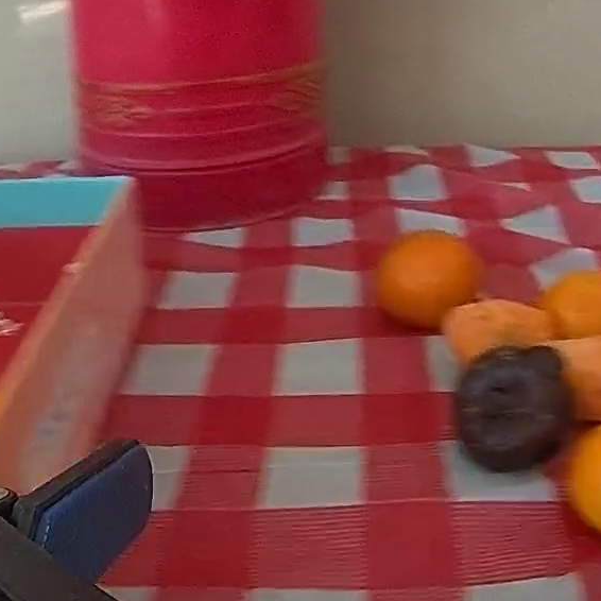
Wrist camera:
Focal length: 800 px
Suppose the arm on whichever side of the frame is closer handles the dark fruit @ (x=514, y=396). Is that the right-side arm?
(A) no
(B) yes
B
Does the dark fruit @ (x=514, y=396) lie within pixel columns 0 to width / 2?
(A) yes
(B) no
B
